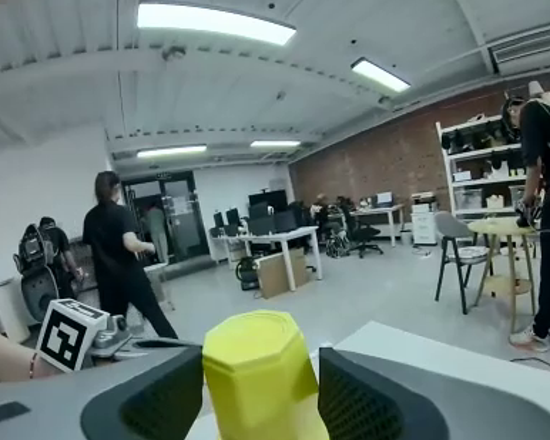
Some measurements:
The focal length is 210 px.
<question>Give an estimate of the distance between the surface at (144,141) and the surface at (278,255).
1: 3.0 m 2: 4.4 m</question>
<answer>1</answer>
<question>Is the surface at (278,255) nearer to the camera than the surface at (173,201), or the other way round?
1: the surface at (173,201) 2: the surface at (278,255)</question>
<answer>2</answer>
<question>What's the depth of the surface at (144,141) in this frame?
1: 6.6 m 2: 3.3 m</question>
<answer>2</answer>
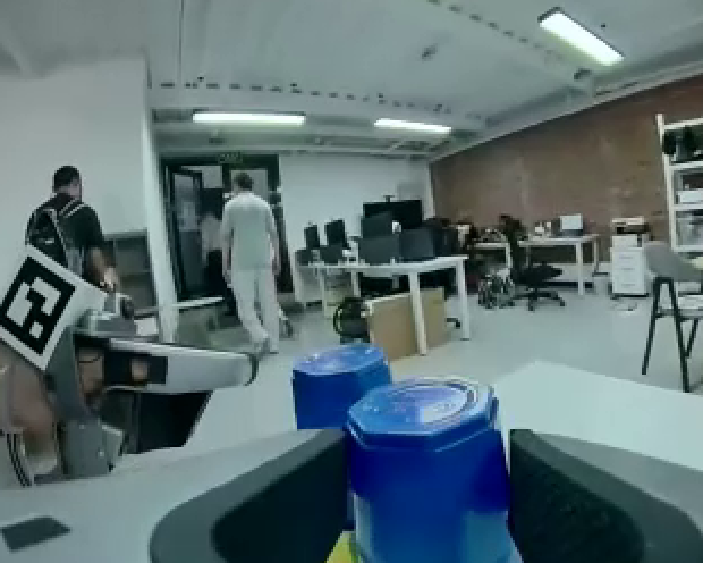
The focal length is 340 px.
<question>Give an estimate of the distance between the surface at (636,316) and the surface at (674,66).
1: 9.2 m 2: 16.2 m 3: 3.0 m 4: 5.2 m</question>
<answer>3</answer>
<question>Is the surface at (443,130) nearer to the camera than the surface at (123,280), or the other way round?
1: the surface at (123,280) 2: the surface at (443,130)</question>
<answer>1</answer>
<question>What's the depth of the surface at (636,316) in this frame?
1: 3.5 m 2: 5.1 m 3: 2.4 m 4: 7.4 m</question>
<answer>3</answer>
